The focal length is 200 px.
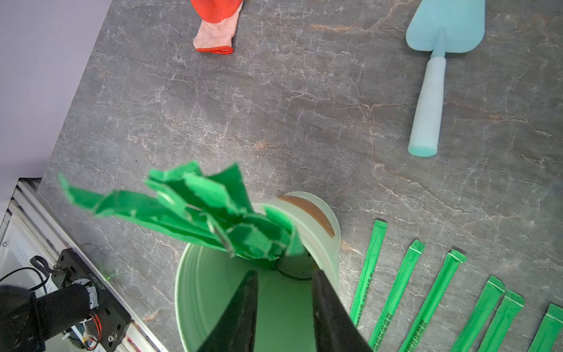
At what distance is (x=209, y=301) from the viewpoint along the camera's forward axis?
147 millimetres

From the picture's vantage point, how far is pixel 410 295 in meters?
0.226

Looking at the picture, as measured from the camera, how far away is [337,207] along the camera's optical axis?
0.826 feet

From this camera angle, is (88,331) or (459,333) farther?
(88,331)

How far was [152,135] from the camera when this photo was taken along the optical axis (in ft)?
1.117

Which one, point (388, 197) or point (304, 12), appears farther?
point (304, 12)

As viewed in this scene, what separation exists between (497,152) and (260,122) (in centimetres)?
27.5

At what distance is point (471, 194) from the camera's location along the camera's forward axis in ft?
0.703

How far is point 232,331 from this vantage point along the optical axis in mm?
64

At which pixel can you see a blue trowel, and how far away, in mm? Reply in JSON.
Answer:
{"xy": [438, 61], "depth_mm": 217}

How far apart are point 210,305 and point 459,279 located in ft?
0.839

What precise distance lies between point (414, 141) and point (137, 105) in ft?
1.419

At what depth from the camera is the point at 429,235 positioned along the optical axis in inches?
8.79

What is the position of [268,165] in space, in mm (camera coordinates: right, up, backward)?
(-21, 7, -280)

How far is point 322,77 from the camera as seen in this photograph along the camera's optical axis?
0.264 metres

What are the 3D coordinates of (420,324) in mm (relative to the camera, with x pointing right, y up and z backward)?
(152, -158, -217)

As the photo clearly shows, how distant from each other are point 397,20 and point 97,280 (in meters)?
0.615

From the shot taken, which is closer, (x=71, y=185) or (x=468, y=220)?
(x=468, y=220)
